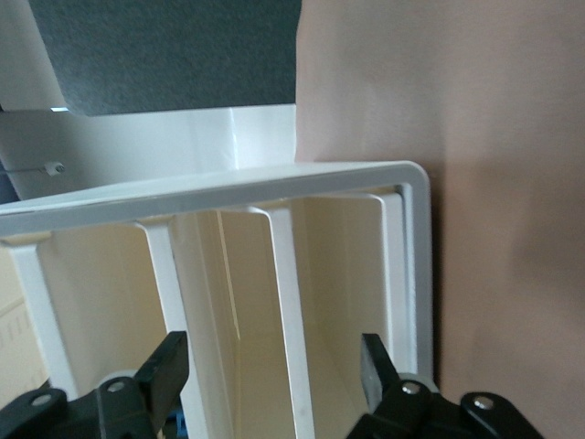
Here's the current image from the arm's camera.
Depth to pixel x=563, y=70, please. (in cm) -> 12.3 centimetres
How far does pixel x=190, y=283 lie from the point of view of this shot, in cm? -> 22.5 centimetres
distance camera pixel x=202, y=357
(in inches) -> 9.1 inches
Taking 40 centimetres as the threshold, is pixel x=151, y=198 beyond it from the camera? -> No
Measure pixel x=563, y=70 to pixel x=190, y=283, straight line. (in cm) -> 21.2 centimetres
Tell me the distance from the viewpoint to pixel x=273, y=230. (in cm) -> 20.1 centimetres
